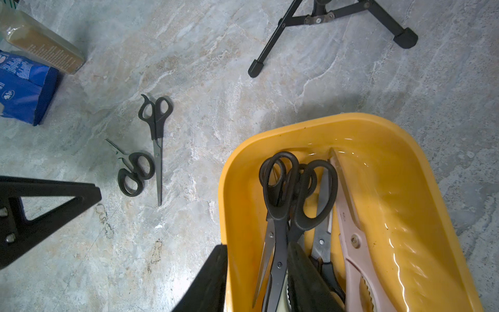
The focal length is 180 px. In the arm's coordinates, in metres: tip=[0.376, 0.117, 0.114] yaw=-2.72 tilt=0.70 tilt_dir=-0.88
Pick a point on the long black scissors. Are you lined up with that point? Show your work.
Long black scissors: at (155, 120)
Going straight down, the gripper lands at: (272, 227)
Error right in the image ~ -0.183 m
Error up in the image ~ 0.130 m
Image right, in the arm's axes = (cos(yaw), sin(yaw)) = (cos(-2.72), sin(-2.72)) = (-0.912, -0.409)
Image up, in the arm's axes = (-sin(yaw), cos(yaw)) = (0.409, -0.912)
Move = error right * image right + error up * image up = -0.183 * (-0.912, -0.409) + 0.130 * (0.409, -0.912) = (0.220, -0.044) m
Target = tip + move = (0.376, 0.117) + (0.220, -0.044) = (0.596, 0.073) m
Length of the move = sqrt(0.220**2 + (-0.044)**2) = 0.224 m
Lined up (within 0.02 m)? 0.224 >= 0.02, so no
